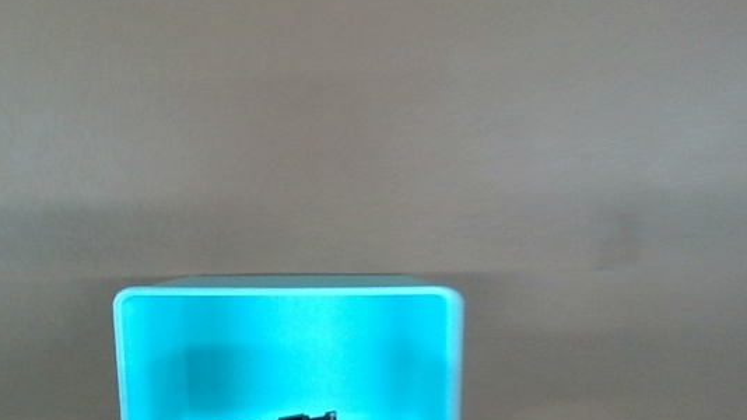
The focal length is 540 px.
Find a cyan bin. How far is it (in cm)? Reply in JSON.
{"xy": [234, 350], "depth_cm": 29.8}
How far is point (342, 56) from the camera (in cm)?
27.3
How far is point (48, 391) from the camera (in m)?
0.301
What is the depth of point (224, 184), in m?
0.283
